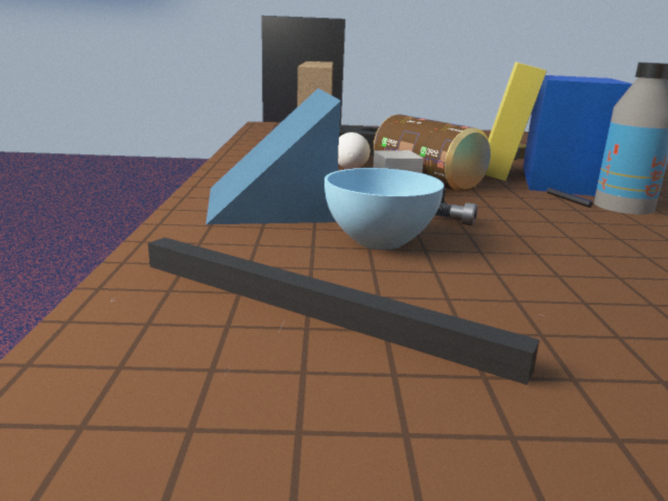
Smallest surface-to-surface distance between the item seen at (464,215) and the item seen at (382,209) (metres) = 0.04
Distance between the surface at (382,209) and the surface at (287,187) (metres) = 0.11
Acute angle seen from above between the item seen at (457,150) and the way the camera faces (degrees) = 36
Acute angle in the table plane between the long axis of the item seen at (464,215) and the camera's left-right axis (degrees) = 27
